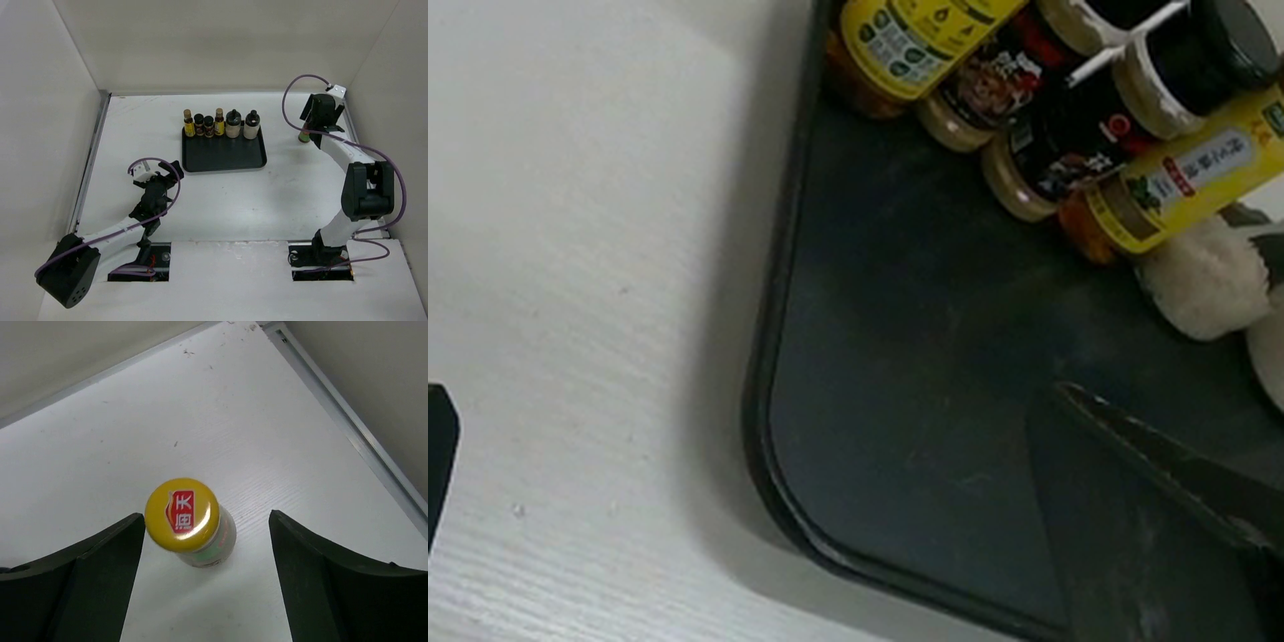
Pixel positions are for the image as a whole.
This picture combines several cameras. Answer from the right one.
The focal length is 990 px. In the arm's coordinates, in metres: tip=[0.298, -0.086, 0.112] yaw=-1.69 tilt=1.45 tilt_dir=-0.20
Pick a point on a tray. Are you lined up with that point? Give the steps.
Tray: pixel (914, 359)
Spot straight below the gripper: (485, 562)
Error right in the image ≈ 0.131 m
Error up in the image ≈ 0.088 m
Image right, in the arm's axes = (cos(yaw), sin(yaw)) = (cos(-1.69), sin(-1.69)) = (-0.119, -0.993)
Image up, in the arm's axes = (-sin(yaw), cos(yaw)) = (0.993, -0.119)
Move = error right × image right + error up × image up = 0.131 × (-0.119, -0.993) + 0.088 × (0.993, -0.119) = (0.072, -0.141) m
Goal = tip + move = (0.298, -0.086) + (0.072, -0.141) = (0.370, -0.227) m
Length of the move = √(0.072² + (-0.141)²) = 0.158 m
Lined up (within 0.02 m)? 0.158 ≥ 0.02, so no
